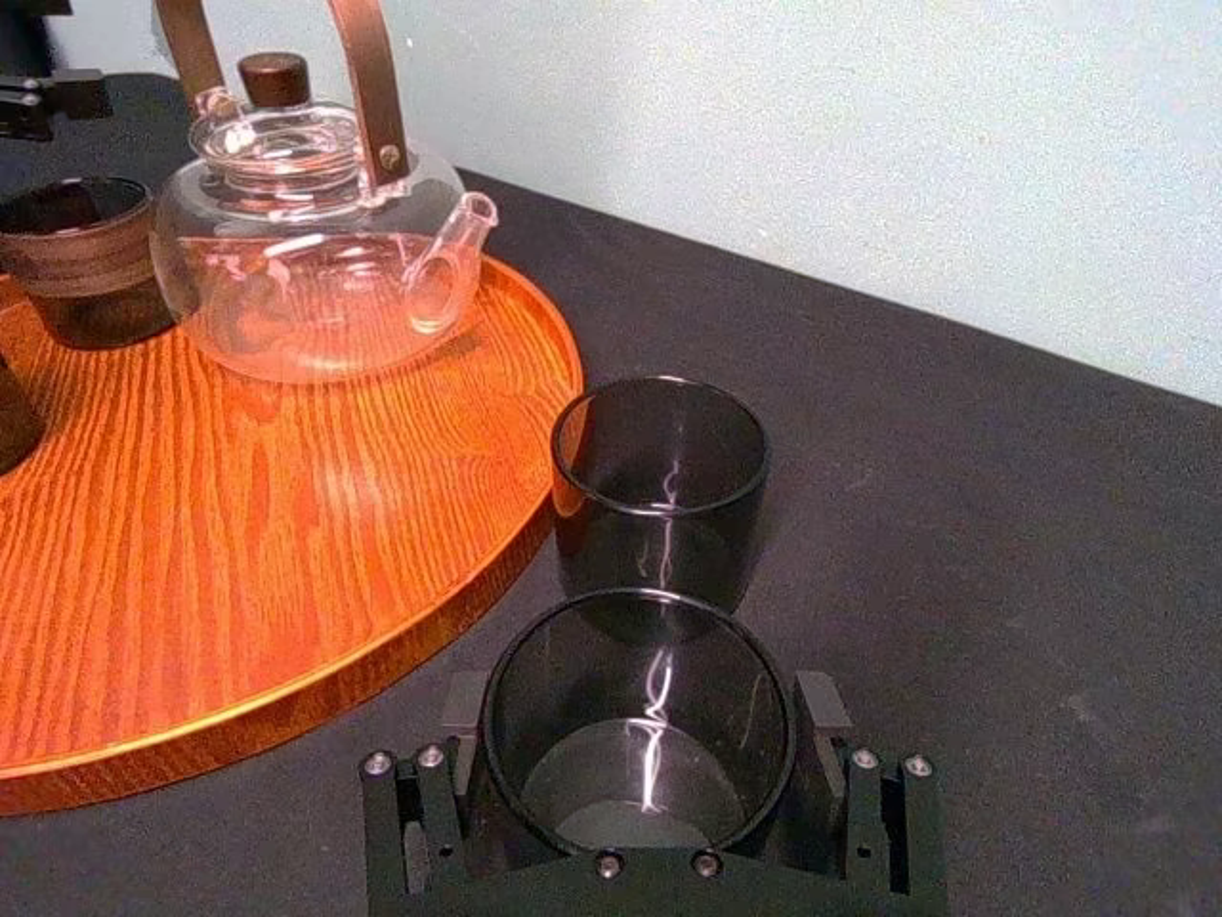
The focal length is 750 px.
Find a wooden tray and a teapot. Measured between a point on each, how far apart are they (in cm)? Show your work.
Wooden tray: at (235, 553), depth ≈ 26.2 cm
Teapot: at (316, 243), depth ≈ 29.8 cm
Offset in the image plane ≈ 12.0 cm
Depth offset = 29.8 − 26.2 = 3.6 cm
Total distance = √(offset in the image plane² + depth offset²) = √(12.0² + 3.6²) = 12.5 cm
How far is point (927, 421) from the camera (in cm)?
32.5
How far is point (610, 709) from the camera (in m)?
0.20
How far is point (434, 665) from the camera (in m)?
0.23
